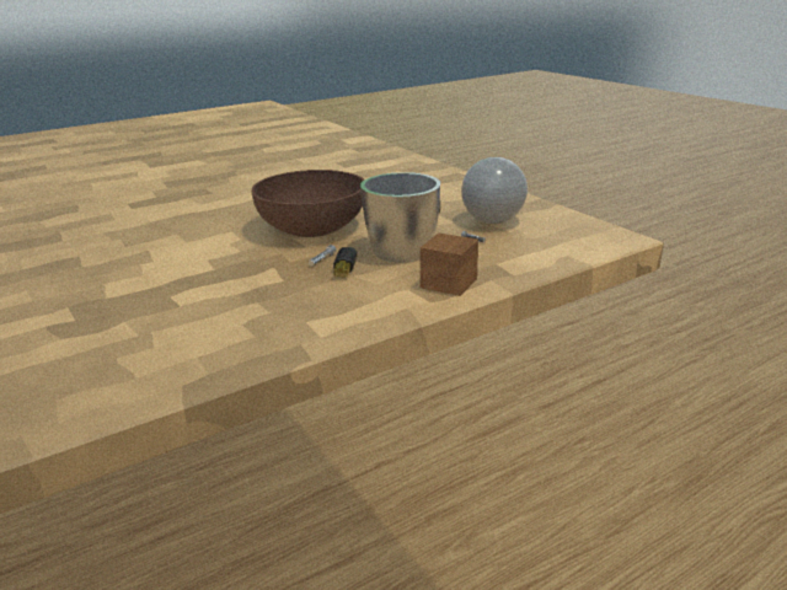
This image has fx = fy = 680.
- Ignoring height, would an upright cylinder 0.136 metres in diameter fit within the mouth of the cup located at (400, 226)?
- no
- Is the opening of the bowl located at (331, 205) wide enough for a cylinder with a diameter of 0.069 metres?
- yes
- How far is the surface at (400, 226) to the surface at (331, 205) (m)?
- around 0.081 metres
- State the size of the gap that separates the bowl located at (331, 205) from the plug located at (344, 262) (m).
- around 0.041 metres
